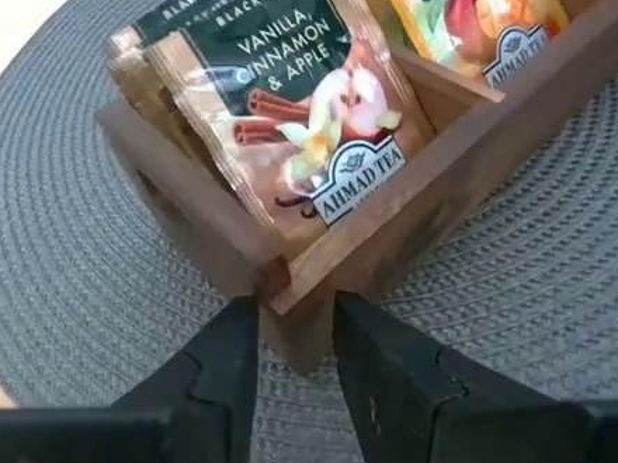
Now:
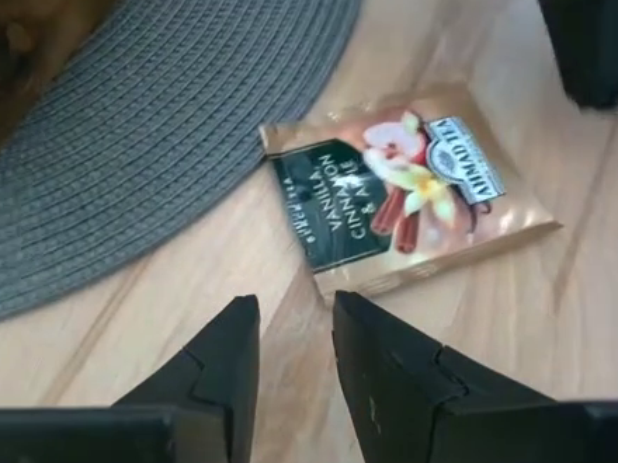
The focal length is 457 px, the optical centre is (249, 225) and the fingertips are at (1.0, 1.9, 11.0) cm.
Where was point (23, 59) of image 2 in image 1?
[433, 233]
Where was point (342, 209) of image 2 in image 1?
out of view
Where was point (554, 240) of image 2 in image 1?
out of view
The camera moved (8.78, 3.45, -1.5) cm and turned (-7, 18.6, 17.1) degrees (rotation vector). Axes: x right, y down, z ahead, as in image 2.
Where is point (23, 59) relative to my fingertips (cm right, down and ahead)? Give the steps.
In image 1: (433, 233)
Lens distortion: small
Corrected for the turn = (433, 233) rotated by (7, -18.6, -17.1) degrees = (265, 149)
Parallax in x = 265 − 23 = 242 px
Pixels from centre = 265 − 249 = 16 px
Depth = (focal length × move right − pixels from centre × move ahead) ÷ parallax = (457 × 8.78 − 16 × (-1.5)) ÷ 242 = (4012.46 − (-24)) ÷ 242 = 4036.46 ÷ 242 = 16.7 cm
Right of the camera = (x − centre x) × depth ÷ focal length = (23 − 249) × 16.7 ÷ 457 = -8.3 cm
Down from the camera = (y − centre y) × depth ÷ focal length = (59 − 225) × 16.7 ÷ 457 = -6.1 cm
Offset = (right, down, depth) − fingertips = (-8.3, -6.1, 16.7) − (1.0, 1.9, 11.0) = (-9.3, -8.0, 5.7) cm
Would the fingertips close on that exact spot? no
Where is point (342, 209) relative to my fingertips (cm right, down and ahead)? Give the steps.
In image 1: out of view, so can't triangulate
Depth by eye ≈ 14.9 cm
Right of the camera = (x − centre x) × depth ÷ focal length = (342 − 249) × 14.9 ÷ 457 = 3.0 cm
Down from the camera = (y − centre y) × depth ÷ focal length = (209 − 225) × 14.9 ÷ 457 = -0.5 cm
Offset = (right, down, depth) − fingertips = (3.0, -0.5, 14.9) − (1.0, 1.9, 11.0) = (2.0, -2.4, 3.9) cm
Would the fingertips close on that exact spot? no
